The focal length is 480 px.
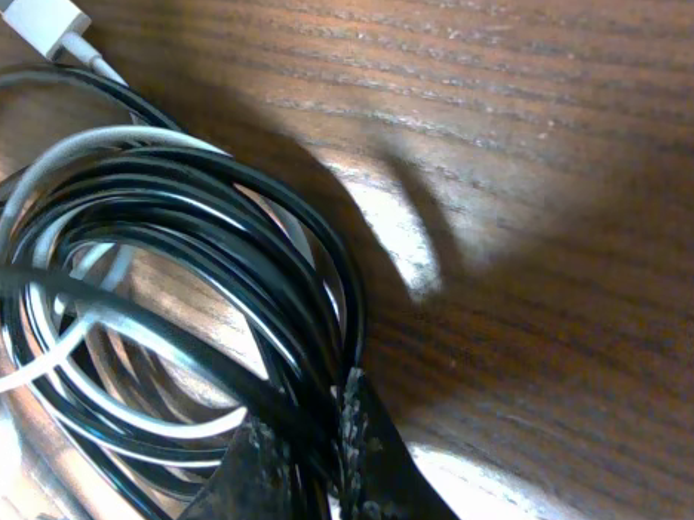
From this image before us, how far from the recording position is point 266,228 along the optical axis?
88 millimetres

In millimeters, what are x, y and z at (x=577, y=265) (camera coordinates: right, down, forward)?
(35, 1, 77)

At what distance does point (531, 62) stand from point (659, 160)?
22 mm

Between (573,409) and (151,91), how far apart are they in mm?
102

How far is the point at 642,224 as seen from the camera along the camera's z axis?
0.236 feet

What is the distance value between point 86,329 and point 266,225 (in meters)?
0.058

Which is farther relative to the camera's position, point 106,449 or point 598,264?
point 106,449

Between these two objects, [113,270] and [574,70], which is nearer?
[574,70]

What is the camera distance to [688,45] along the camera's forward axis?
0.215 ft

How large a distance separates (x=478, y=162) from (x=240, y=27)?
0.051m

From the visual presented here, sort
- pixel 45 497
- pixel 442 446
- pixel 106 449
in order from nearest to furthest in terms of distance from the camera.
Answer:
pixel 442 446 < pixel 106 449 < pixel 45 497

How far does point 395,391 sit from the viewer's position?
9.4 centimetres

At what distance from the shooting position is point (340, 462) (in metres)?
0.080

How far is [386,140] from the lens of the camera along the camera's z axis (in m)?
0.084

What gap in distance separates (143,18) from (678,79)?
97mm

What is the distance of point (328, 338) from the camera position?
0.291ft

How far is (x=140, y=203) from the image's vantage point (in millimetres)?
92

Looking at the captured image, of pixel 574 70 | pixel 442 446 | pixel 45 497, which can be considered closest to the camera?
pixel 574 70

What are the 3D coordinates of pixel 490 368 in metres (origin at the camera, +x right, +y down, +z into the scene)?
(0.024, 0.019, 0.086)

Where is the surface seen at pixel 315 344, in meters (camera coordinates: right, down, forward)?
(-0.006, 0.015, 0.088)

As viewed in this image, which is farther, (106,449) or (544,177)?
(106,449)

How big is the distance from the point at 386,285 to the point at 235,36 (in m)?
0.056

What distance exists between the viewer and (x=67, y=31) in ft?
0.340
